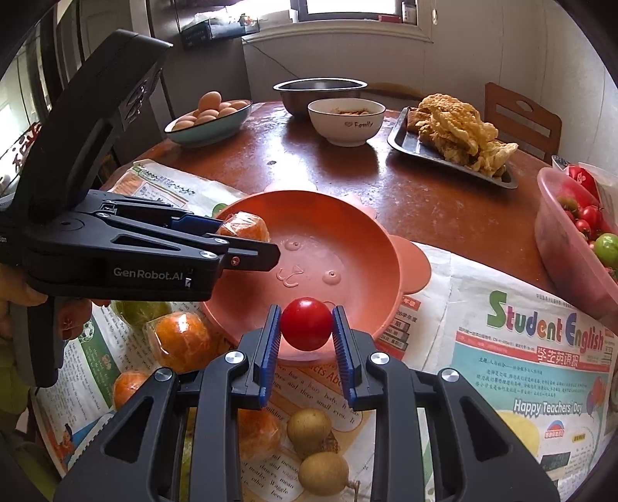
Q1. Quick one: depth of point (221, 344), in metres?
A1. approximately 0.142 metres

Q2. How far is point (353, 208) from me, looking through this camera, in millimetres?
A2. approximately 183 millimetres

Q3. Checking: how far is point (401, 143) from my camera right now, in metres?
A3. approximately 0.319 metres

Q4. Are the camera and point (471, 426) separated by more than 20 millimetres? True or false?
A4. true

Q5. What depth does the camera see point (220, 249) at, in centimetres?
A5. approximately 10.6 centimetres

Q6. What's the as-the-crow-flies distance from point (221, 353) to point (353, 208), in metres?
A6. approximately 0.144 metres

